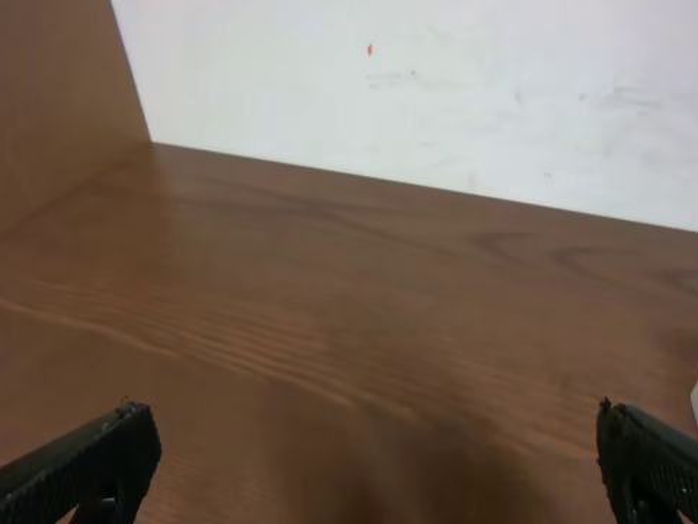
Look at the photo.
depth to the white wall at column 487, row 88 - 52.6 centimetres
the surface at column 135, row 210 camera depth - 59.8 centimetres
viewer distance to the surface at column 306, row 249 - 52.9 centimetres
